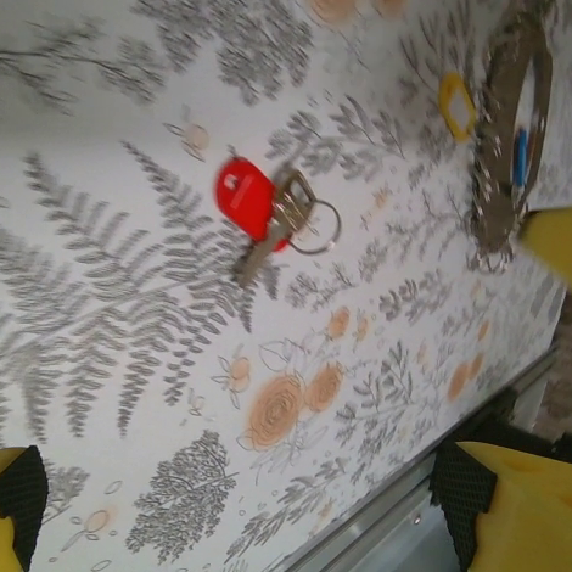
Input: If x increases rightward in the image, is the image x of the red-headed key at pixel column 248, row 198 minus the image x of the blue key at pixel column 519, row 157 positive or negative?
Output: negative
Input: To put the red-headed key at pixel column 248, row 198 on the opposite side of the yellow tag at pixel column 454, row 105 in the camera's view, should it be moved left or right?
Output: right
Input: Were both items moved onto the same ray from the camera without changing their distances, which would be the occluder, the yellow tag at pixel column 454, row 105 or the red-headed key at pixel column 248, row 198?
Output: the red-headed key
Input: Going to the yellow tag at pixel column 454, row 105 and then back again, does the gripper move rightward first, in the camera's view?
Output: yes
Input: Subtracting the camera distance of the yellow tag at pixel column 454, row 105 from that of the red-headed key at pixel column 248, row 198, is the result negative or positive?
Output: negative
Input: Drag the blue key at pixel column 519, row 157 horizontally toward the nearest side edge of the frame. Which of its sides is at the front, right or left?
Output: right
